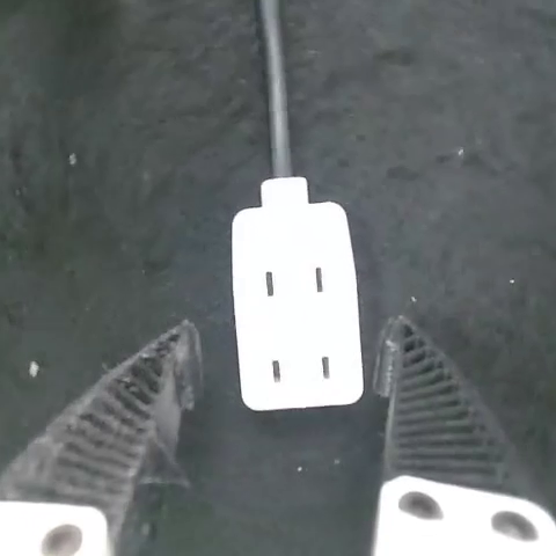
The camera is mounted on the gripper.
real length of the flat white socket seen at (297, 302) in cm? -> The length of the flat white socket seen at (297, 302) is about 6 cm.
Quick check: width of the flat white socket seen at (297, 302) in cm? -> From the image, the width of the flat white socket seen at (297, 302) is estimated at 3 cm.
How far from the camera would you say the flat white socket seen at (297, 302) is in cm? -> Looking through the camera, the flat white socket seen at (297, 302) is about 13 cm away.
